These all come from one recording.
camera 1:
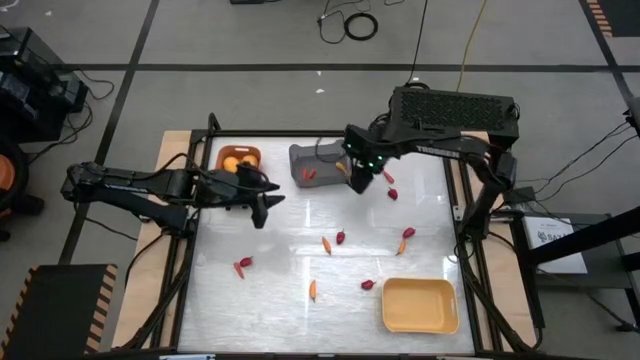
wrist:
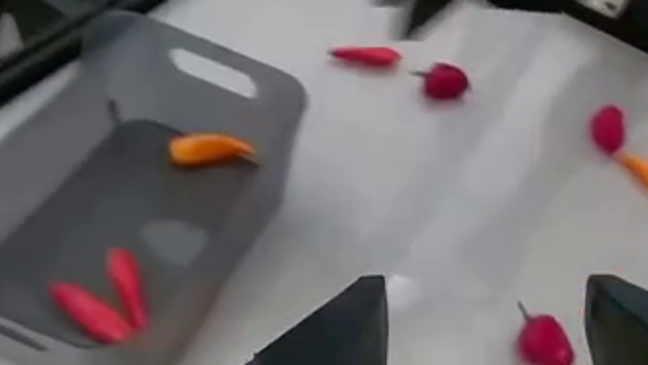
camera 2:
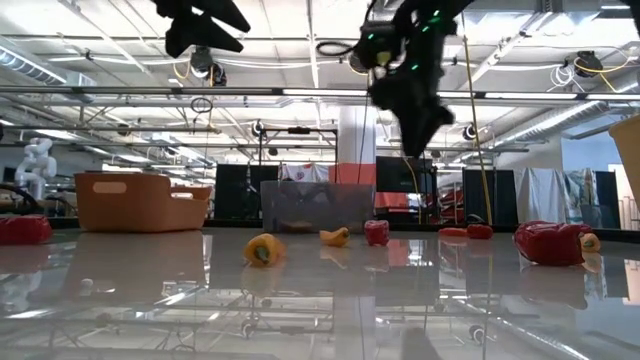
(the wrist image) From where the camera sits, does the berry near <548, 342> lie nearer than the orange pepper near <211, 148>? yep
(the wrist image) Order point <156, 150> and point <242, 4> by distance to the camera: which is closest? point <156, 150>
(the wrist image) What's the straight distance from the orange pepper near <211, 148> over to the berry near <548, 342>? 0.249m
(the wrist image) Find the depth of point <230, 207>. 0.425m
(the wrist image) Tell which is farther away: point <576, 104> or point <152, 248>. point <576, 104>
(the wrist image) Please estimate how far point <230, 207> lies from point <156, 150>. 0.068m
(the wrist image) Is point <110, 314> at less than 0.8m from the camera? yep
